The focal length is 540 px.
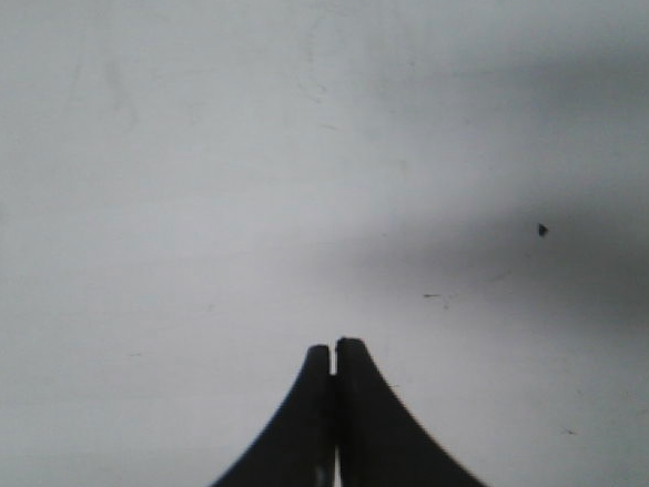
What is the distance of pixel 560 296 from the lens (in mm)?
251

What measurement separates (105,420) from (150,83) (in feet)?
0.586

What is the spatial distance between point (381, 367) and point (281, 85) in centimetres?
14.3

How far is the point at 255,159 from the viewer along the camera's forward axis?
0.843 ft

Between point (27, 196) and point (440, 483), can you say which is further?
point (27, 196)

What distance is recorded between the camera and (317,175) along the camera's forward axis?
25.5cm

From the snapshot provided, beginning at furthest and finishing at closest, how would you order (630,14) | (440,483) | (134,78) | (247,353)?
(247,353), (134,78), (630,14), (440,483)

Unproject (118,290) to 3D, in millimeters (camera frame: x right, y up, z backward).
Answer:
(-105, -24, -280)

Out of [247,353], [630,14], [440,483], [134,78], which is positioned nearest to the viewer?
[440,483]

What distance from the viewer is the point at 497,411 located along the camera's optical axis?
26.6cm

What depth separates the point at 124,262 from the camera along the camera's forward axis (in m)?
0.277

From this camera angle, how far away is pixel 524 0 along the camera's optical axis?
0.746 ft

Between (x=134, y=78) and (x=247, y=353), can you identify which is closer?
(x=134, y=78)

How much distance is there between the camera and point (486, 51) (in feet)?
0.766

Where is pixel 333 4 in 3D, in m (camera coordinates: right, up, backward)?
(0.004, 0.104, -0.238)

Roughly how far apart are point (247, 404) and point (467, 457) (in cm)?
11.4

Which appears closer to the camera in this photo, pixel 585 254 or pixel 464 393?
pixel 585 254

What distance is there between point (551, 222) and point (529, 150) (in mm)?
34

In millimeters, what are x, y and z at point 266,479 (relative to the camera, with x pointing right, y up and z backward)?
(-7, -29, -68)

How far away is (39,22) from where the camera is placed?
0.841 ft

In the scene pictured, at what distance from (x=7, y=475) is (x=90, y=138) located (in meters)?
0.200

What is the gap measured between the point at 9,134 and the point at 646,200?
29.7 centimetres

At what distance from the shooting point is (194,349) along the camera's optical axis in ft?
0.926
